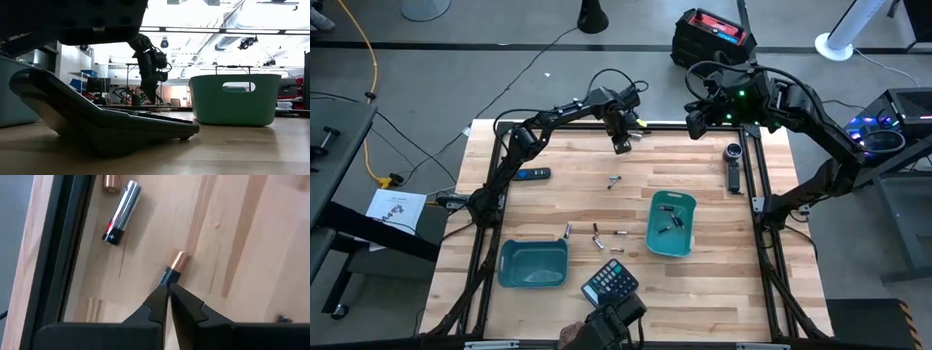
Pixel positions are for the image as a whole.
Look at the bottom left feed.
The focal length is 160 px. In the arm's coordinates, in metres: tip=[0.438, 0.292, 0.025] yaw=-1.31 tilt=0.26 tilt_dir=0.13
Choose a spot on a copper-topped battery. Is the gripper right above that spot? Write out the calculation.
Copper-topped battery: at (175, 268)
Going straight down, the gripper lands at: (166, 282)
Gap right in the image ≈ 0.007 m
Gap up in the image ≈ 0.014 m
Image right, in the arm's axes = (cos(yaw), sin(yaw)) = (cos(-1.31), sin(-1.31)) = (0.258, -0.966)
Image up, in the arm's axes = (-sin(yaw), cos(yaw)) = (0.966, 0.258)
Move = gap right × image right + gap up × image up = 0.007 × (0.258, -0.966) + 0.014 × (0.966, 0.258) = (0.015, -0.003) m
New position = tip + move = (0.438, 0.292) + (0.015, -0.003) = (0.453, 0.289) m
Distance to move = √(0.015² + (-0.003)²) = 0.015 m
Lined up (within 0.02 m)? 0.015 < 0.02, so yes
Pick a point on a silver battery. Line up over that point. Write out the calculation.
Silver battery: at (121, 211)
Going straight down, the gripper lands at: (166, 282)
Gap right in the image ≈ -0.035 m
Gap up in the image ≈ 0.057 m
Image right, in the arm's axes = (cos(yaw), sin(yaw)) = (cos(-1.31), sin(-1.31)) = (0.258, -0.966)
Image up, in the arm's axes = (-sin(yaw), cos(yaw)) = (0.966, 0.258)
Move = gap right × image right + gap up × image up = -0.035 × (0.258, -0.966) + 0.057 × (0.966, 0.258) = (0.046, 0.049) m
New position = tip + move = (0.438, 0.292) + (0.046, 0.049) = (0.484, 0.341) m
Distance to move = √(0.046² + 0.049²) = 0.067 m
Lined up before the move (within 0.02 m)? 0.067 ≥ 0.02, so no
